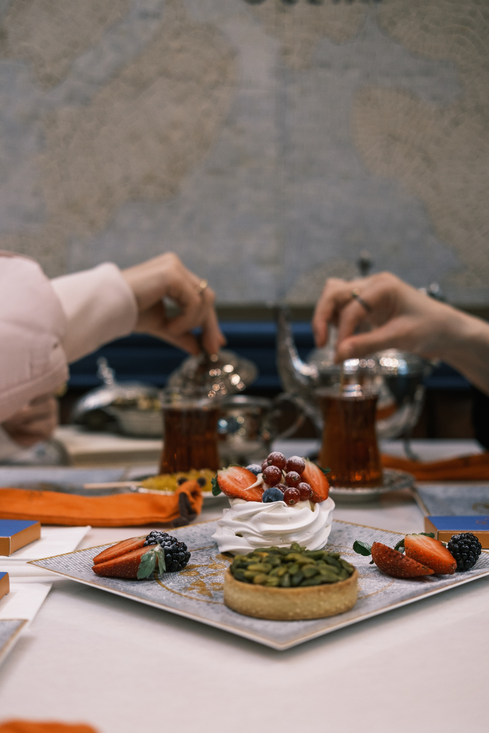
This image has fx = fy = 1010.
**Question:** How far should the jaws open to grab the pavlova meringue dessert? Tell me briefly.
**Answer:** Around 7.5 cm, I'd say.

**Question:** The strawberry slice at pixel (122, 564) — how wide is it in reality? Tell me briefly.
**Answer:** Probably around 2.1 cm.

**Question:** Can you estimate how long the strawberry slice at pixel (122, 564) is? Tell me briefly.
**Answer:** Looks like 3.7 cm.

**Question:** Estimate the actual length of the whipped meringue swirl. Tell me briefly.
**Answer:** About 8.1 cm.

